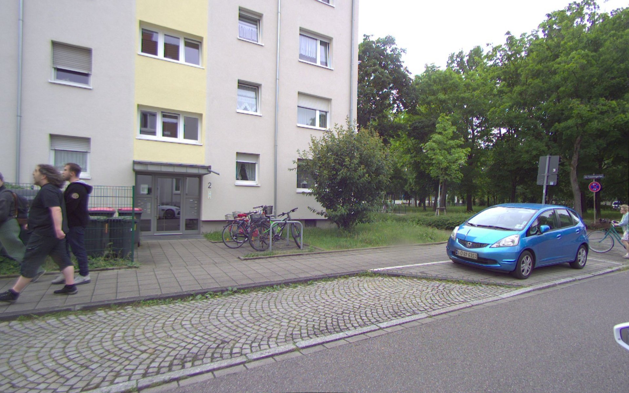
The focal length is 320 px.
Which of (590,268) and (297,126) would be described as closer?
(590,268)

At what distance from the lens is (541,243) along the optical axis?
279 inches

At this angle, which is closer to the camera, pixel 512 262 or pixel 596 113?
pixel 512 262

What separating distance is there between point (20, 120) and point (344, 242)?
32.7 feet

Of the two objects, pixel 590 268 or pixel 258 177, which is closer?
pixel 590 268

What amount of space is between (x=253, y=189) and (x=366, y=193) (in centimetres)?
449

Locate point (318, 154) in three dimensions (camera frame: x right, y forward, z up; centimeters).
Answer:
(6, 1080, 143)

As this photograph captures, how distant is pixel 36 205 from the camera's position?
441 centimetres

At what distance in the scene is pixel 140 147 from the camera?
10911 millimetres

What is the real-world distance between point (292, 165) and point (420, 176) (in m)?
26.9

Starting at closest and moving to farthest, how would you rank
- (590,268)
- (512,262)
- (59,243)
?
(59,243) → (512,262) → (590,268)

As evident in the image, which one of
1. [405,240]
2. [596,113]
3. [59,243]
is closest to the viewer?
[59,243]

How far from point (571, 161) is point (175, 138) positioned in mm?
24629

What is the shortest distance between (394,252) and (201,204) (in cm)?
725

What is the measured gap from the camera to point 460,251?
7.17 m

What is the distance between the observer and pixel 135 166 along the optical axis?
32.6 ft

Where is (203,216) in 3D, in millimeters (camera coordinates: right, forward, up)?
(-4214, 12020, -627)

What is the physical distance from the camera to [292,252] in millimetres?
8117

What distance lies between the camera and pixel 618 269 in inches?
308

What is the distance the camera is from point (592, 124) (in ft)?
63.4

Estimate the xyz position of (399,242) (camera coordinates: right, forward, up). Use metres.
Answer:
(2.59, 10.12, -1.32)

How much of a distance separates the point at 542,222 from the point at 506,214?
166 centimetres

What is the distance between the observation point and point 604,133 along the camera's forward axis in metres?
21.3
